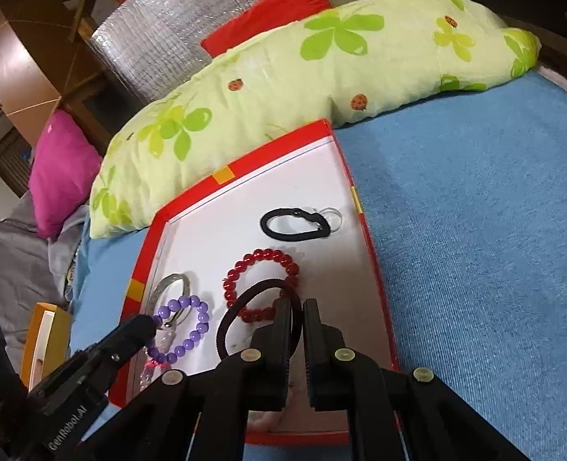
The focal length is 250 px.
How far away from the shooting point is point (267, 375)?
0.07 meters

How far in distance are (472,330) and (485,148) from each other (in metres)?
0.16

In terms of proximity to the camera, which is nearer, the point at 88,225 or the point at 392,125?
the point at 392,125

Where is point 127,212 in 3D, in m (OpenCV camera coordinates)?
(-0.257, -0.031, 0.363)

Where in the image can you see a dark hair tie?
(256,314)

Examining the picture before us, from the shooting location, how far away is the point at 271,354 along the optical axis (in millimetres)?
80

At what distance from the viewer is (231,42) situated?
2.040 feet

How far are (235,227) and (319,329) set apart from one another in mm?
178

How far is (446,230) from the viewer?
147mm

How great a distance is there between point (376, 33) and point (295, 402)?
0.33 m

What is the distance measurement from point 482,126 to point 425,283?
17.8cm

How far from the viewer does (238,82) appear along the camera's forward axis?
0.865ft

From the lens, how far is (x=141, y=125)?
0.37 metres

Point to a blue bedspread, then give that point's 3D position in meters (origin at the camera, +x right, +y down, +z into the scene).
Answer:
[495, 257], at (0.133, 0.016, 0.118)

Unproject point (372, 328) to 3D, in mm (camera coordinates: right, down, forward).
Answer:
(52, 57, 134)

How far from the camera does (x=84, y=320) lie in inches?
14.76

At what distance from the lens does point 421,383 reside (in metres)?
0.06

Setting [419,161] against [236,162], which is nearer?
[419,161]

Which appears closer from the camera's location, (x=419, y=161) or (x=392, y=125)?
(x=419, y=161)
